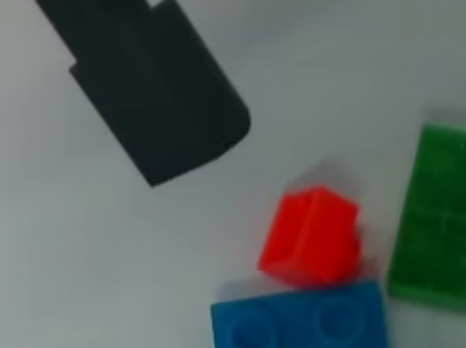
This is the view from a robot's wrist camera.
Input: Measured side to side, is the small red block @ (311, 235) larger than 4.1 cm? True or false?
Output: False.
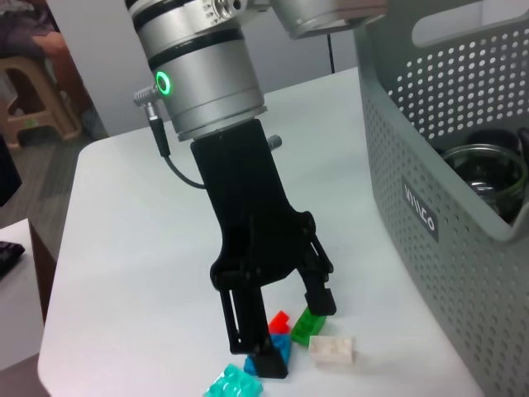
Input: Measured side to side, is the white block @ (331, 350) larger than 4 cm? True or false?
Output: False.
